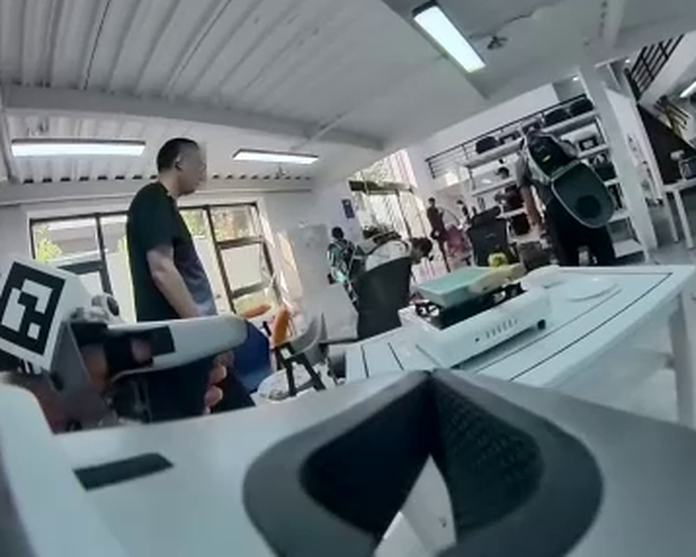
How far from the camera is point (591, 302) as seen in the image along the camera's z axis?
0.503 m

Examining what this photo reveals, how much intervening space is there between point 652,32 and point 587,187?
3134 mm

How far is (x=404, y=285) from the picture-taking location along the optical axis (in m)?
1.713

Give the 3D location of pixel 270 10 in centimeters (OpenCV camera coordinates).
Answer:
(-67.5, -181.3, 160.7)

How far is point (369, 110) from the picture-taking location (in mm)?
3394

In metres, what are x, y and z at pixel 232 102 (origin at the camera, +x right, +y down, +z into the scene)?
(-1.242, -1.692, 2.670)

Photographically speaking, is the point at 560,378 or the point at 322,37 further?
the point at 322,37

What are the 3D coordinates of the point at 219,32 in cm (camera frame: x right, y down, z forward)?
(-105.5, -169.7, 170.7)

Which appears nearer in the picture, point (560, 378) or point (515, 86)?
point (560, 378)

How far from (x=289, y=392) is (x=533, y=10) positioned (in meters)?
3.403

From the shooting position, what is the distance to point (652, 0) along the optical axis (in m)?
1.124

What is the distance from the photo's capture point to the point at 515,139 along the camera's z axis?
2.936 m

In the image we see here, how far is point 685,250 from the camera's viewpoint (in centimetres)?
176.3

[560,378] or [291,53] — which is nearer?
[560,378]

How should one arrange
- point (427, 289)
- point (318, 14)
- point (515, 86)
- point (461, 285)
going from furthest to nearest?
1. point (515, 86)
2. point (318, 14)
3. point (427, 289)
4. point (461, 285)

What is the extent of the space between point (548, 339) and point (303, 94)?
3.228 metres

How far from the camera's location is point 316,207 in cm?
498.6

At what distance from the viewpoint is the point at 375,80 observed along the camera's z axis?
107.65 inches

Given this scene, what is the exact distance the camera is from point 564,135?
2.567m

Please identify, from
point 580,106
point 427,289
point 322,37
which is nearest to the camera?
point 427,289

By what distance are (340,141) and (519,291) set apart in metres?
3.805

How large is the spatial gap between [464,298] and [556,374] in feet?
0.759

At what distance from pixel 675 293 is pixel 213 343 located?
2.418 ft
